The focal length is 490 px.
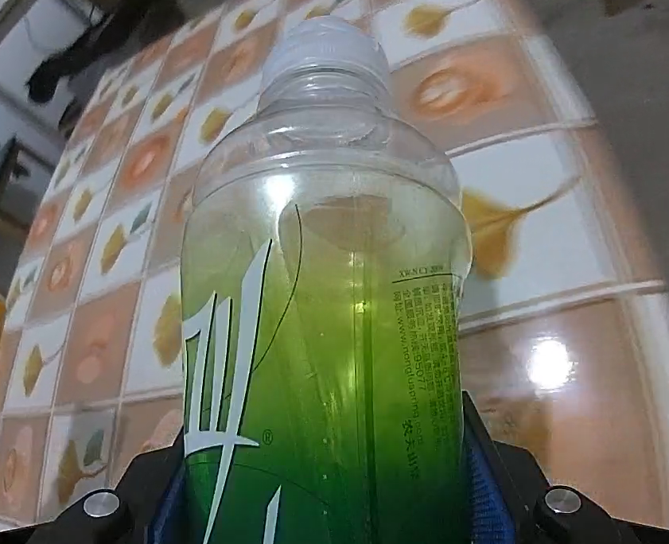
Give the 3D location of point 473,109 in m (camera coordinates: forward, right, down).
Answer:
(0.272, 0.082, -0.097)

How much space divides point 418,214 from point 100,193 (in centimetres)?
49.5

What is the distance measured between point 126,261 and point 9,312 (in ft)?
0.839

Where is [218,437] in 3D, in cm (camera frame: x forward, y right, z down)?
(8.3, -2.1, 3.0)

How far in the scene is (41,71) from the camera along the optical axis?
1247 millimetres

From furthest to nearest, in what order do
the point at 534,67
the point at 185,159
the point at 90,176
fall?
the point at 90,176 → the point at 185,159 → the point at 534,67

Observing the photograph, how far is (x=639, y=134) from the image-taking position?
0.654 m

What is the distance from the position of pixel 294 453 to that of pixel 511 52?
29.2cm

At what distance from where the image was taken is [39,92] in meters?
1.262

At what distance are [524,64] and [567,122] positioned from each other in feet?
0.193

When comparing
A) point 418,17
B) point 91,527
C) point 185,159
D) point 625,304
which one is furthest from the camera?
point 185,159

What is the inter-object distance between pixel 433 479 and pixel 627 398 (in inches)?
4.95

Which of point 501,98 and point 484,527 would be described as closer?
point 484,527

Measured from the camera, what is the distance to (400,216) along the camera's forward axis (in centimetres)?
9.6

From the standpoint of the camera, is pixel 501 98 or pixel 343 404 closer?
pixel 343 404

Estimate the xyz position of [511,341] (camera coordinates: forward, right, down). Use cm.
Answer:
(20.1, 7.7, 3.0)

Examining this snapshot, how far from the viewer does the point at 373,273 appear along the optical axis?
9.0 centimetres

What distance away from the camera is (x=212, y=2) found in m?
1.276

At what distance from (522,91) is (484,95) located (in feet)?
0.079

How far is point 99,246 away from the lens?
44.1 centimetres

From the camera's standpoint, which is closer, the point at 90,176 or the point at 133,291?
the point at 133,291

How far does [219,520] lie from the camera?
77 mm

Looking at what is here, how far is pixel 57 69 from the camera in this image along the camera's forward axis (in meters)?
1.227
